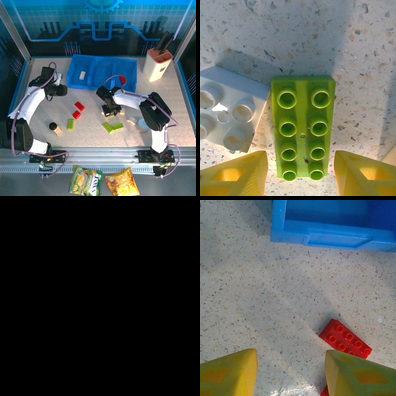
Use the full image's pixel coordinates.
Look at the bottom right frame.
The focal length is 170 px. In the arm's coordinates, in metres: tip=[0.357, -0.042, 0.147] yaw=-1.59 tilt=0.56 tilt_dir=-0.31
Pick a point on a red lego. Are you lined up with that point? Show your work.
Red lego: at (345, 338)
Where the gripper would land: (273, 328)
Error right in the picture ≈ 0.089 m
Error up in the picture ≈ -0.013 m
Picture right, in the arm's axes = (cos(yaw), sin(yaw)) = (cos(-1.59), sin(-1.59)) = (-0.019, -1.000)
Picture up, in the arm's axes = (-sin(yaw), cos(yaw)) = (1.000, -0.019)
Move = error right × picture right + error up × picture up = 0.089 × (-0.019, -1.000) + (-0.013) × (1.000, -0.019) = (-0.015, -0.089) m
Goal = tip + move = (0.357, -0.042) + (-0.015, -0.089) = (0.342, -0.131) m
Length of the move = √((-0.015)² + (-0.089)²) = 0.090 m
Lined up (within 0.02 m)? 0.090 ≥ 0.02, so no
